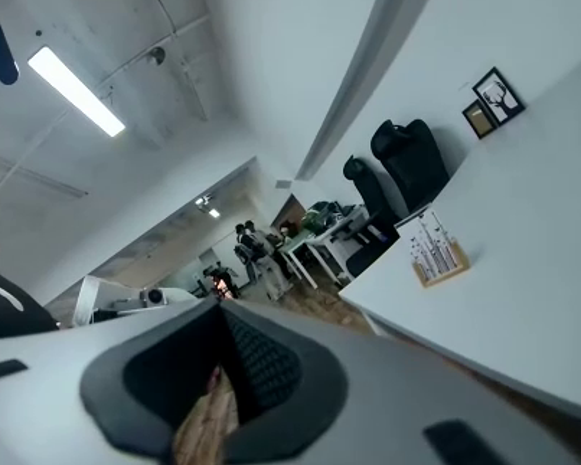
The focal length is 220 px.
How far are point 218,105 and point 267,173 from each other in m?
1.255

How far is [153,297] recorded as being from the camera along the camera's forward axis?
22.7cm

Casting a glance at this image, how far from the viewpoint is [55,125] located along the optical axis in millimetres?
1145

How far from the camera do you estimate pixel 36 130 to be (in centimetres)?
103.2

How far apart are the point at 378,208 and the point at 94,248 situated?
3.502 meters

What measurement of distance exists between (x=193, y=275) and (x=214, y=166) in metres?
2.478

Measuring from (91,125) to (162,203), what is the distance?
137.8 cm

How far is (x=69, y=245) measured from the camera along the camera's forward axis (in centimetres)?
222.9

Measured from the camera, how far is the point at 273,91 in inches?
66.24

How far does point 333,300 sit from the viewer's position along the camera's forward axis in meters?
2.418

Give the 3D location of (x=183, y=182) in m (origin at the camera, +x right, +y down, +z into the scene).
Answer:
(-1.461, -0.682, 2.710)

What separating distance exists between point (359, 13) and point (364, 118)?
0.706m

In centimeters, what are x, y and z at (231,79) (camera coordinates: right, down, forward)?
(-62.0, -179.8, 211.7)

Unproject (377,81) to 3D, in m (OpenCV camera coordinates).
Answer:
(0.523, -0.798, 1.042)

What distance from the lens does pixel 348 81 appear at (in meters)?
1.106

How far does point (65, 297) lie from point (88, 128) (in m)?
2.712

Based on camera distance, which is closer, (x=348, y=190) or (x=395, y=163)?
(x=395, y=163)

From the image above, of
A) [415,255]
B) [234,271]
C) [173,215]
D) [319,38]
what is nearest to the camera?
[415,255]

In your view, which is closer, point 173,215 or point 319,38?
point 319,38

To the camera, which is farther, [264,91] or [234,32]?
[264,91]

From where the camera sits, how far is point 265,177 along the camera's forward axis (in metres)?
3.248

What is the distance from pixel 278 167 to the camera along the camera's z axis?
2900 mm

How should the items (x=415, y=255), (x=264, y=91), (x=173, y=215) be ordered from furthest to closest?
1. (x=173, y=215)
2. (x=264, y=91)
3. (x=415, y=255)
